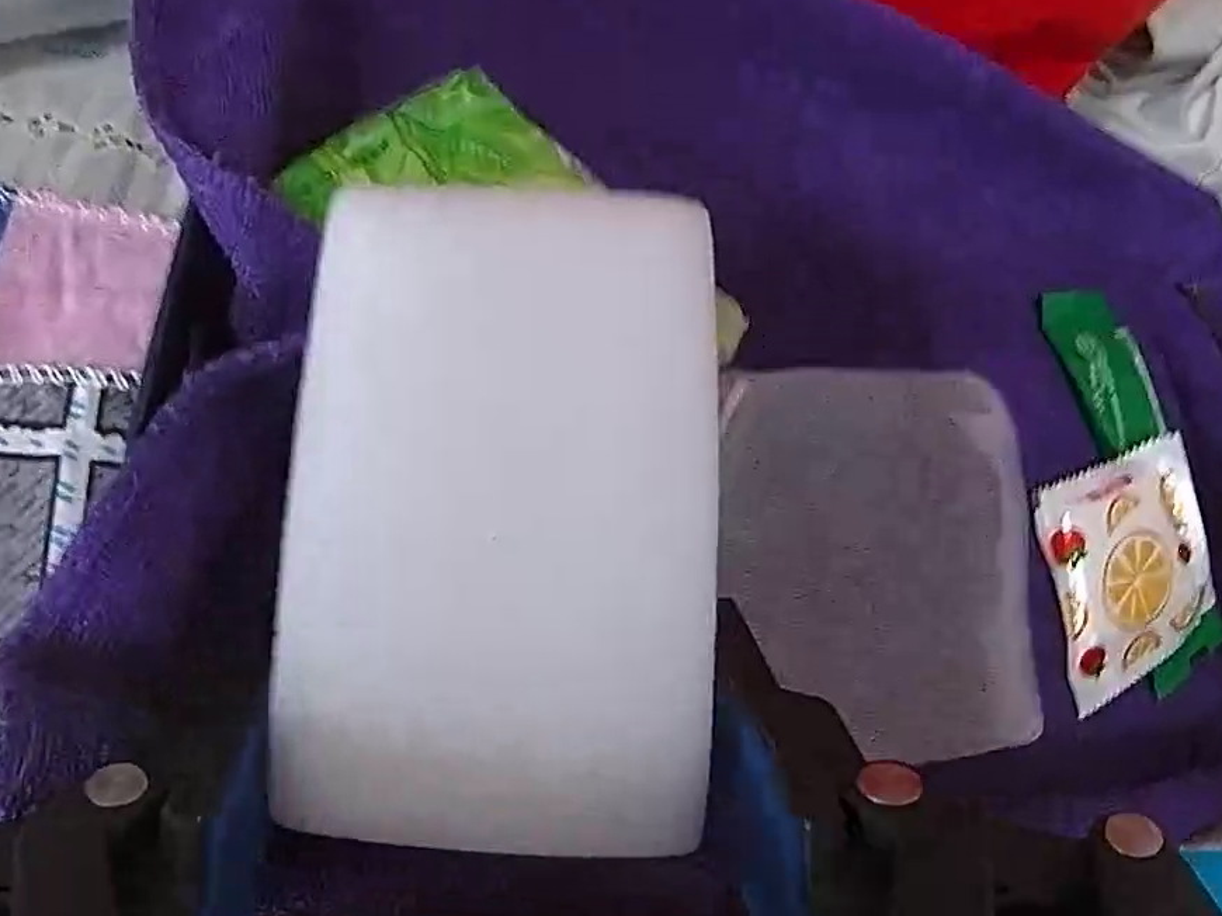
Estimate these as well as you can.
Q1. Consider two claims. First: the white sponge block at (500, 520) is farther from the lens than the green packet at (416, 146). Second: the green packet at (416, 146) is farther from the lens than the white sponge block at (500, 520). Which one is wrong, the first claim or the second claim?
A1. the first claim

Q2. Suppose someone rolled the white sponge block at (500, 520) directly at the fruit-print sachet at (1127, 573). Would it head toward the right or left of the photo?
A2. right

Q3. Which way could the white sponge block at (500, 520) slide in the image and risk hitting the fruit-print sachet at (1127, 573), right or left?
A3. right

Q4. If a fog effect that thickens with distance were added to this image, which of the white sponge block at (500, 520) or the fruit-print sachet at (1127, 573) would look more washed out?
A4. the fruit-print sachet

